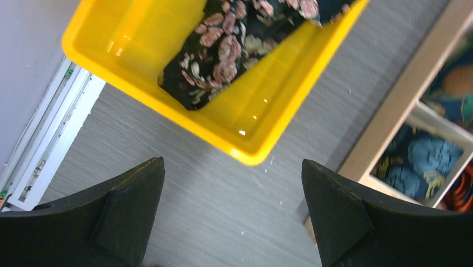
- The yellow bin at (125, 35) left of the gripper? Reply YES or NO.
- YES.
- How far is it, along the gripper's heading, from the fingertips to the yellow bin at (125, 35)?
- 20.6 cm.
